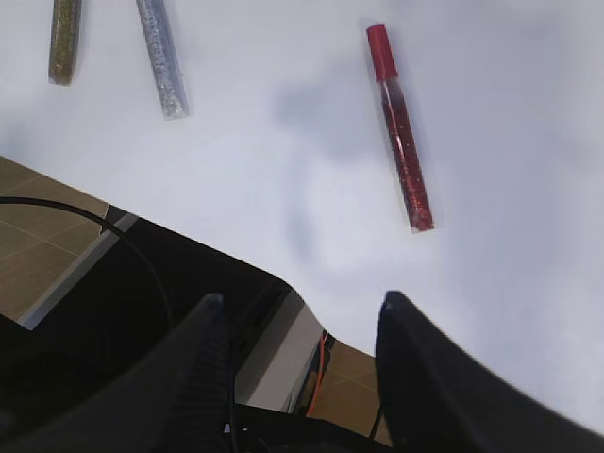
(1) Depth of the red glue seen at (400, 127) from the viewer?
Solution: 11.3 inches
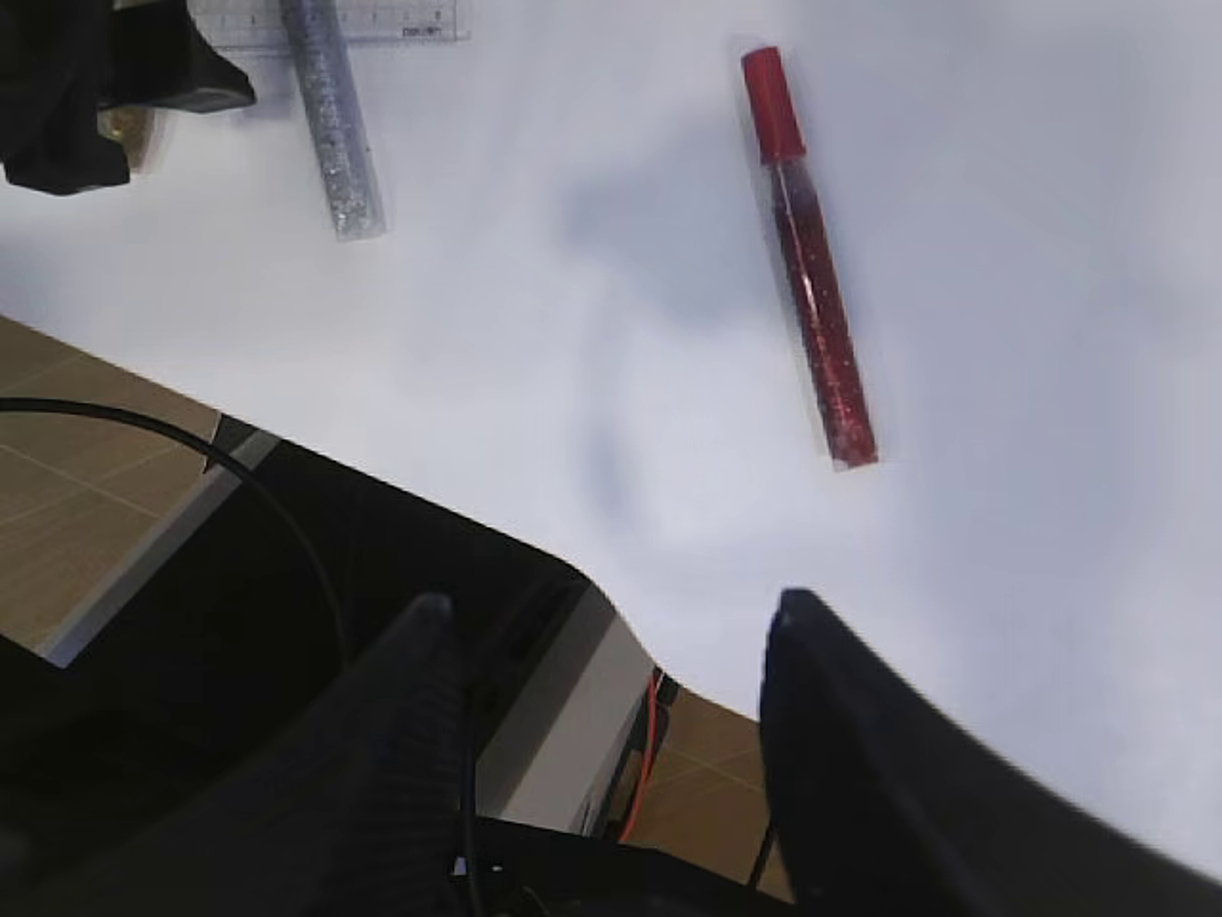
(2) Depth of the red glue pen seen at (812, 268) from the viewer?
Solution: 11.3 inches
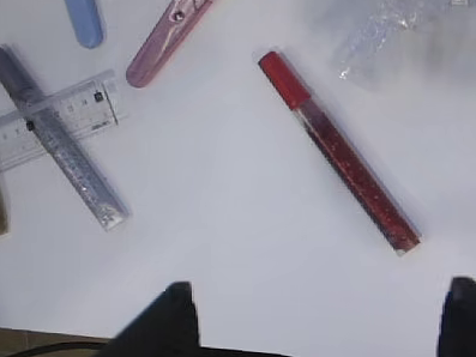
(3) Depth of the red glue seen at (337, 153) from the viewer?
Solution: 12.5 inches
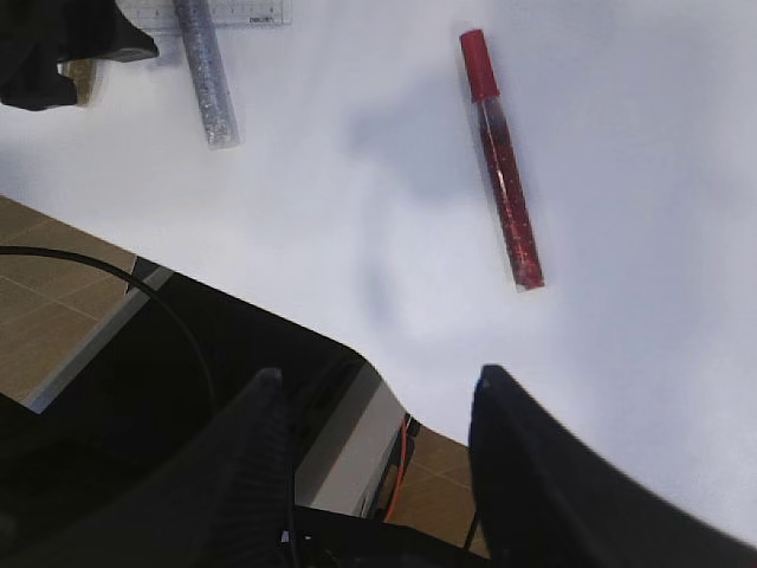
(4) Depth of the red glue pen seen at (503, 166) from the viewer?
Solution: 11.3 inches
